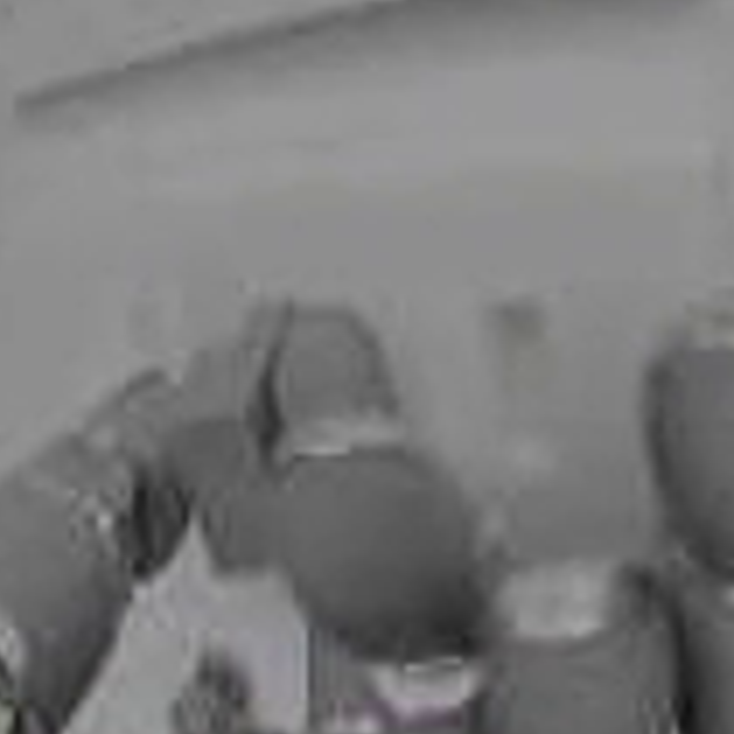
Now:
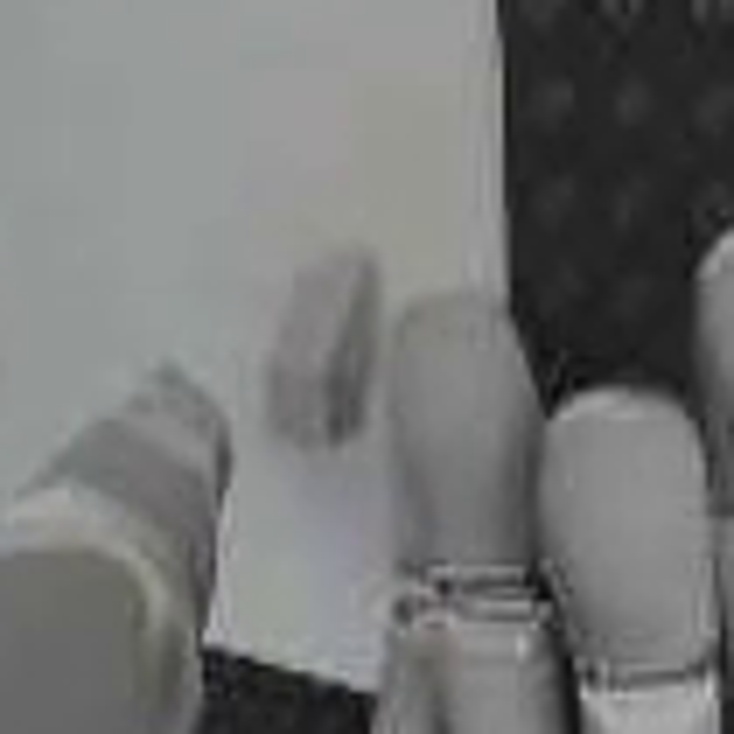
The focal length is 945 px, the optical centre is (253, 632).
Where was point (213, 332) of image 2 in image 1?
out of view
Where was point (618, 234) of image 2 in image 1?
out of view
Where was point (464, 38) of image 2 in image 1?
out of view
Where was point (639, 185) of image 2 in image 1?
out of view
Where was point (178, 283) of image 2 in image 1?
out of view
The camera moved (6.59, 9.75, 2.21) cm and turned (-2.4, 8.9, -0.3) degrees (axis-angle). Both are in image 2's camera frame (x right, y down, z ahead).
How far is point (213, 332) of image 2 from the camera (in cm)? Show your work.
Match in image 1: out of view, so can't triangulate
Estimated depth ≈ 17.1 cm
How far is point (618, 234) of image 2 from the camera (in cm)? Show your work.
Match in image 1: out of view, so can't triangulate
Estimated depth ≈ 12.9 cm
